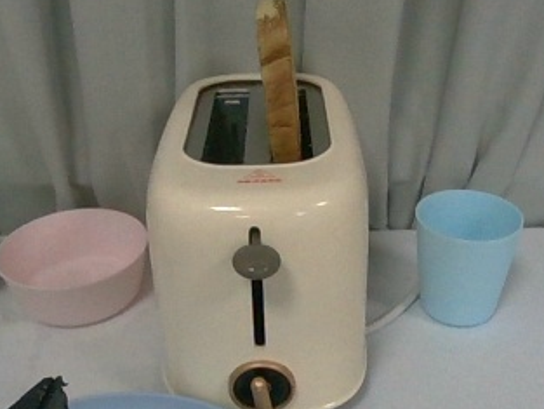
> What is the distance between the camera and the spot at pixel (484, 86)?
547 mm
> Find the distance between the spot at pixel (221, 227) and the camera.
366 mm
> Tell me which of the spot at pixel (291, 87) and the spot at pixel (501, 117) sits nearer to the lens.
The spot at pixel (291, 87)
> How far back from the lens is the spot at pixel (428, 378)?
470 mm
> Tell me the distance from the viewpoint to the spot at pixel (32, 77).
527 mm
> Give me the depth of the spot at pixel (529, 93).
548 mm
